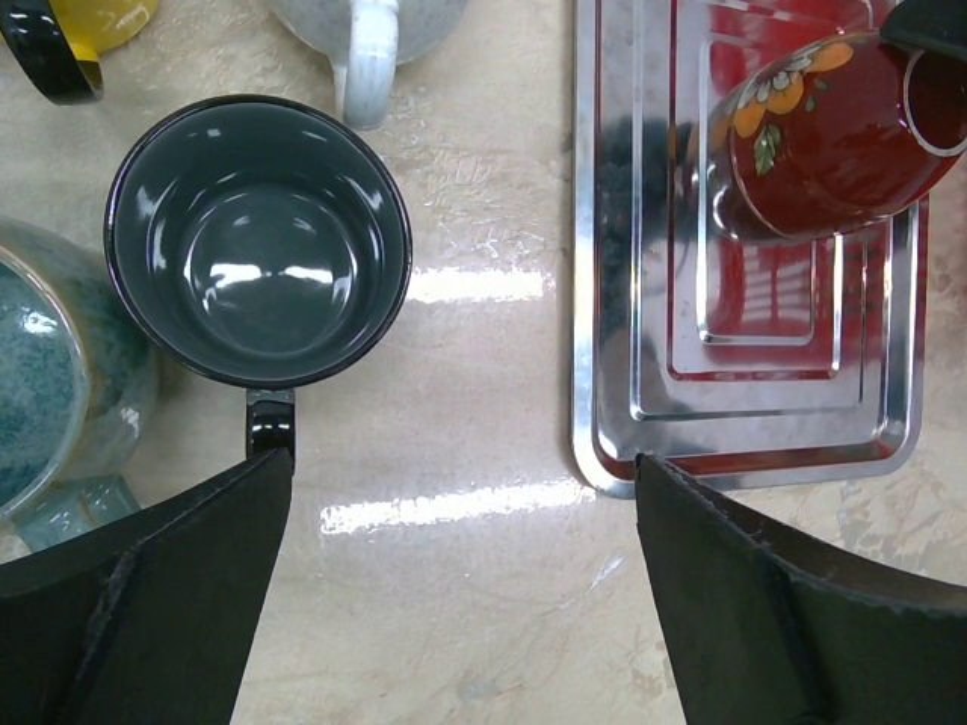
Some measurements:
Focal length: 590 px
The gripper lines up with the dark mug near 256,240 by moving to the left.
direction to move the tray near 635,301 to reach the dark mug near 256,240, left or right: left
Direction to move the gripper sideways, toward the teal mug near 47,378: left.
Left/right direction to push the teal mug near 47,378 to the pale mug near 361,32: right.
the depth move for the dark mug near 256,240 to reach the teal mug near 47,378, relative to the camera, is closer
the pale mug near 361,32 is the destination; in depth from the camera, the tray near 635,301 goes closer
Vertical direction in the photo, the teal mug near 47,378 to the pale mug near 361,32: up.
